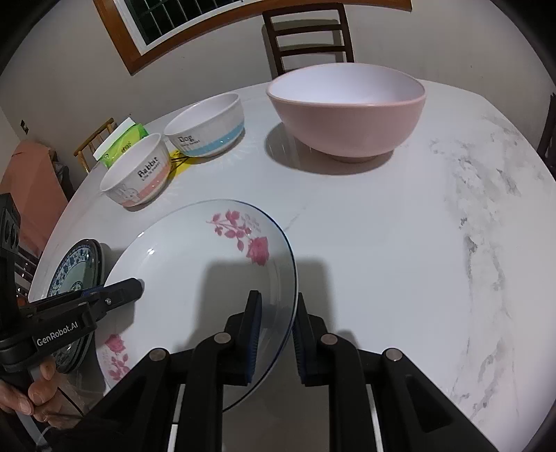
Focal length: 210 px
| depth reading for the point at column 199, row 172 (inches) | 10.2 |
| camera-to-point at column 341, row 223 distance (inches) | 6.4 |
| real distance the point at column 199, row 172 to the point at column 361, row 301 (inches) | 9.5 |
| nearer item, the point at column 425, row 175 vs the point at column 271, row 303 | point at column 271, row 303 |
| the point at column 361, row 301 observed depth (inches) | 5.0 |
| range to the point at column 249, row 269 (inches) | 5.8 |
